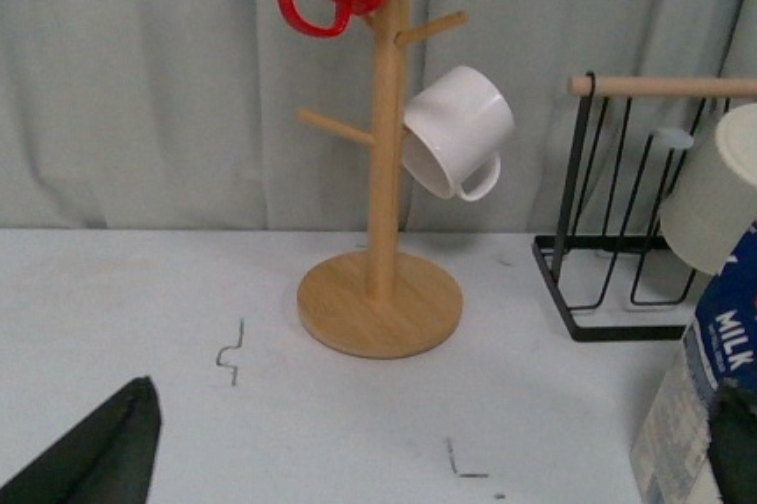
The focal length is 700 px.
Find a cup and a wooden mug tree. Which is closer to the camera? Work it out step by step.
Cup: pixel (459, 120), depth ≈ 46.8 cm
Wooden mug tree: pixel (378, 301), depth ≈ 52.6 cm
Comparison: 46.8 < 52.6
Closer: cup
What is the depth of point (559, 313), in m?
0.540
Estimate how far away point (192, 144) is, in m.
0.572
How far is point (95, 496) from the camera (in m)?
0.080
